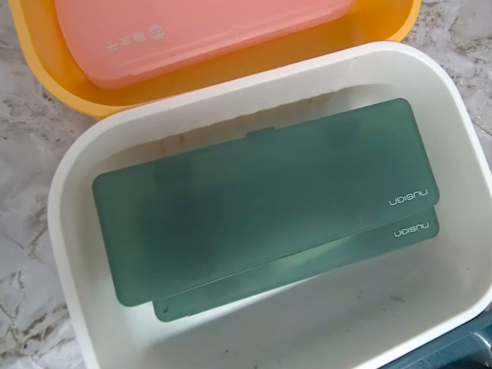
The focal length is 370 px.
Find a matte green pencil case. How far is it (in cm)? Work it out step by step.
Location: (207, 213)
Edges: (107, 255), (429, 166)
Size in pixels = sqrt((429 - 107)^2 + (255 - 166)^2) = 334 px
Physical size: about 19.3 cm
Depth = focal length * physical size / size in pixels = 370 * 19.3 / 334 = 21.4 cm
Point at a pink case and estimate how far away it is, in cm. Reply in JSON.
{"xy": [161, 11], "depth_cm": 25.0}
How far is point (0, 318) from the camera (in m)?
0.225
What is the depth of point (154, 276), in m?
0.192
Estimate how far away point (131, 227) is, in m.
0.193
